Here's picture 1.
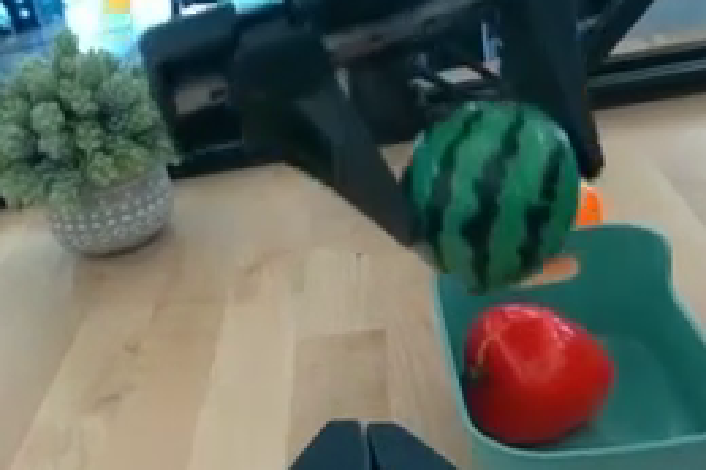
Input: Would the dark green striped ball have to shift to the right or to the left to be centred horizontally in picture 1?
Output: Left.
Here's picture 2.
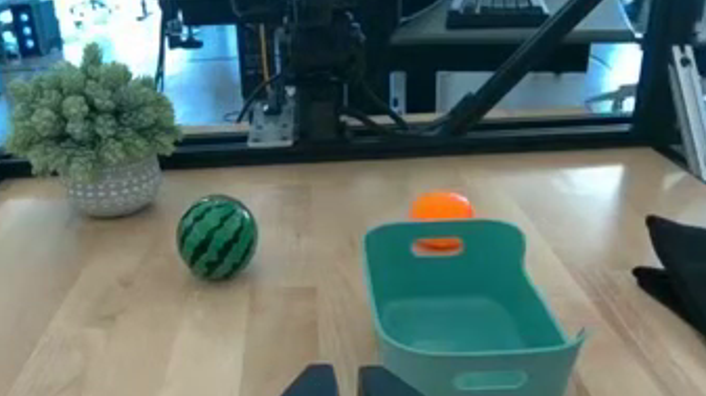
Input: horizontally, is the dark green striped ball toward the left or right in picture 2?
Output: Left.
